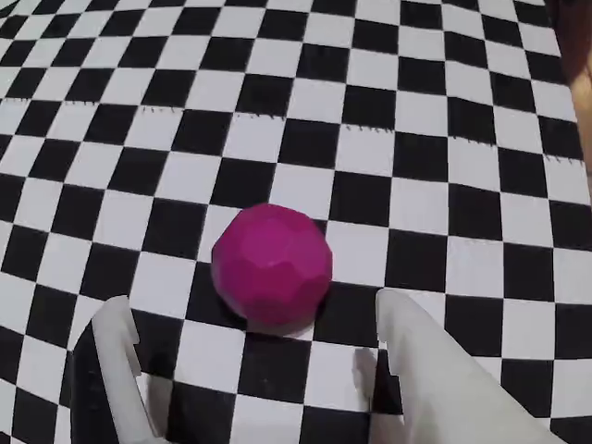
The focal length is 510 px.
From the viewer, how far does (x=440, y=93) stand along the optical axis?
0.631 ft

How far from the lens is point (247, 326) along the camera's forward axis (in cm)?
15.0

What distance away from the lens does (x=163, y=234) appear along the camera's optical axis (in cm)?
16.1

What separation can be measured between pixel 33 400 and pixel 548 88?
0.24 meters

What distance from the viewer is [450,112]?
0.19 m

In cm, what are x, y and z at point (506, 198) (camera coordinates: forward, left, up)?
(17.2, -6.2, 0.7)

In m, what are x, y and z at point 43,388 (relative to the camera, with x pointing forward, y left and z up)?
(0.134, 0.098, -0.057)

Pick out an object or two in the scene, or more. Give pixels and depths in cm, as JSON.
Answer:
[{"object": "pink ball", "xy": [274, 265], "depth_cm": 12.6}]

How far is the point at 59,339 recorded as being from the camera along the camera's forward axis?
14.2 centimetres

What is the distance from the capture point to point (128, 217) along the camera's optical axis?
16.3 cm

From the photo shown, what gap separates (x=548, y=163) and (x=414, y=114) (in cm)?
5.6

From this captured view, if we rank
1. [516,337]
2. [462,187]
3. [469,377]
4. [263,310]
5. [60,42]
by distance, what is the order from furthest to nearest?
[60,42] → [462,187] → [516,337] → [263,310] → [469,377]

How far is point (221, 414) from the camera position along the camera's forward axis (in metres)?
0.14

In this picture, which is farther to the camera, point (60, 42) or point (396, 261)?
point (60, 42)

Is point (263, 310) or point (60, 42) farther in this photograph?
point (60, 42)

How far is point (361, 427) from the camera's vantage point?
138 mm

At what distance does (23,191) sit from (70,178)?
23 millimetres

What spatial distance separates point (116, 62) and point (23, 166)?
0.202 feet
